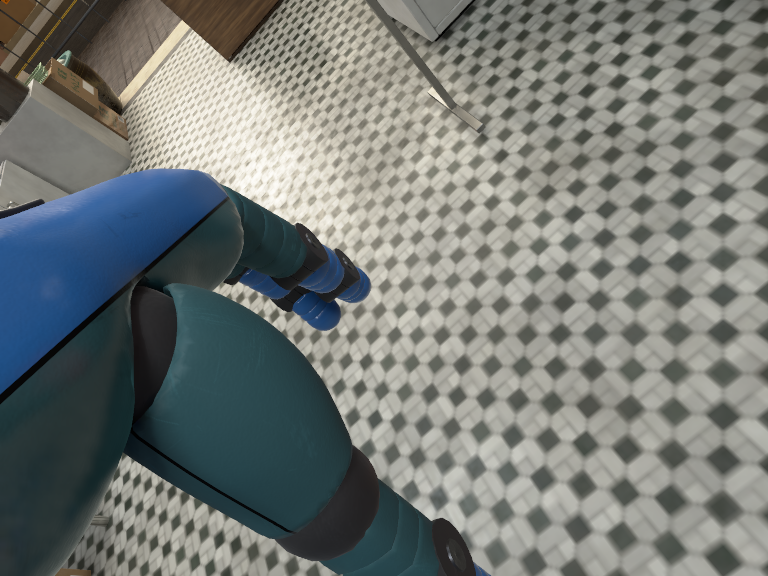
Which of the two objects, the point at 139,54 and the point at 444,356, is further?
the point at 139,54

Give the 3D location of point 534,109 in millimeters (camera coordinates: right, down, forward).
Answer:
(448, -531, 1635)

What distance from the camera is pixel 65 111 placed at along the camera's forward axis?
3.431 meters

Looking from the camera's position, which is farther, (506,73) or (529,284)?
(506,73)

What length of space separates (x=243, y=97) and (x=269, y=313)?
155.4 cm

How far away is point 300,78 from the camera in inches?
105.33

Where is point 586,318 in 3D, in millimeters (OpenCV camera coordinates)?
(461, 69, 1251)

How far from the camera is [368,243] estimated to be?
182.8cm

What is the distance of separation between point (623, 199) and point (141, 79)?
13.913 feet

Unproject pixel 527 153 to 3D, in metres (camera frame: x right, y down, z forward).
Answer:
(0.412, -0.386, 1.576)

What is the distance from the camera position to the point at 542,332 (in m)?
1.302

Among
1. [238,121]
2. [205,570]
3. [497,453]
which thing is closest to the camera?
[497,453]

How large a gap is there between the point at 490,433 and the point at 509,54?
1244 millimetres

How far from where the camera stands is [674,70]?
1.397 m

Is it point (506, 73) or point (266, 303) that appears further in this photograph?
point (266, 303)

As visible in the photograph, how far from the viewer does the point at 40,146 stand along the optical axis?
338.4 cm

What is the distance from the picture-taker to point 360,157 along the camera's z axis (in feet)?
6.804

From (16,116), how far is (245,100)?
1.445 m

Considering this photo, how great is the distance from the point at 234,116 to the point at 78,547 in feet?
6.986

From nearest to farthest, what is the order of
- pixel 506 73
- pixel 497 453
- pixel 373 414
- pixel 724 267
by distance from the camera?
pixel 724 267 → pixel 497 453 → pixel 373 414 → pixel 506 73

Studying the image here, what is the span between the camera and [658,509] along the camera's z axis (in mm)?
1006

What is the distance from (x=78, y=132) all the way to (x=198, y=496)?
395.0 centimetres

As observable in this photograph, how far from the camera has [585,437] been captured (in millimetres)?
1139
